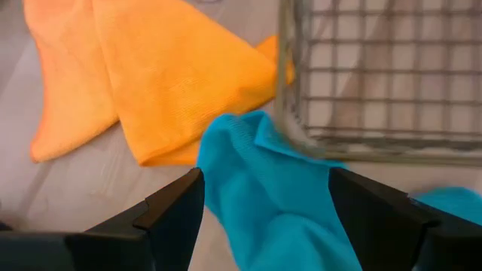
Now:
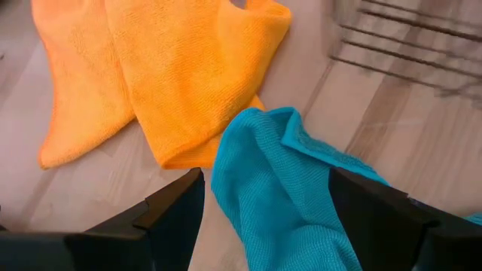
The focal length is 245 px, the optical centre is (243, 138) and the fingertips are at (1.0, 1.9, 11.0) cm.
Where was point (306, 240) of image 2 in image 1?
[282, 227]
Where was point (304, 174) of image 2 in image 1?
[277, 170]
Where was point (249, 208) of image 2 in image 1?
[231, 203]
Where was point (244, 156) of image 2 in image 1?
[222, 158]
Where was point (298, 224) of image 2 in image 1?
[275, 213]
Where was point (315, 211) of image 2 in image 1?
[289, 201]
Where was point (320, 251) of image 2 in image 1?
[295, 236]
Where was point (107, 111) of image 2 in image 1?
[95, 109]
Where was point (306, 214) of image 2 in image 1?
[281, 202]
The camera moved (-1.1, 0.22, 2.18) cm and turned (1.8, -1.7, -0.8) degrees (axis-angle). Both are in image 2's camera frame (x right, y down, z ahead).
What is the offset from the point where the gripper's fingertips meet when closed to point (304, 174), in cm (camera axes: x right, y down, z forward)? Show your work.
Match in image 1: (277, 170)
Lens distortion: small
With the camera's turn undone = (277, 170) rotated by (-1.8, 1.7, 0.8) degrees = (284, 179)
Parallax in x = 284 - 304 = -20 px
Pixels from centre = 284 - 243 = 41 px
Depth = (focal length * move right - pixels from centre * move ahead) / parallax = (245 * (-1.1) - 41 * 2.18) / (-20) = (-269.5 - 89.38) / (-20) = -358.88 / (-20) = 17.9 cm
Right of the camera = (x - centre x) * depth / focal length = (304 - 243) * 17.9 / 245 = 4.5 cm
Down from the camera = (y - centre y) * depth / focal length = (174 - 138) * 17.9 / 245 = 2.6 cm
Offset = (right, down, depth) - fingertips = (4.5, 2.6, 17.9) - (1.0, 1.9, 11.0) = (3.5, 0.7, 6.9) cm
Between the fingers? no
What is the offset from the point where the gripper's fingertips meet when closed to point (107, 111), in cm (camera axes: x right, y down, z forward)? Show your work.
Match in image 1: (95, 109)
Lens distortion: small
With the camera's turn undone = (95, 109) rotated by (-1.8, 1.7, 0.8) degrees = (106, 115)
Parallax in y = 115 - 111 = 4 px, too small to triangulate
Estimated depth ~ 22.7 cm
Right of the camera = (x - centre x) * depth / focal length = (107 - 243) * 22.7 / 245 = -12.6 cm
Down from the camera = (y - centre y) * depth / focal length = (111 - 138) * 22.7 / 245 = -2.5 cm
Offset = (right, down, depth) - fingertips = (-12.6, -2.5, 22.7) - (1.0, 1.9, 11.0) = (-13.6, -4.4, 11.7) cm
Between the fingers? no
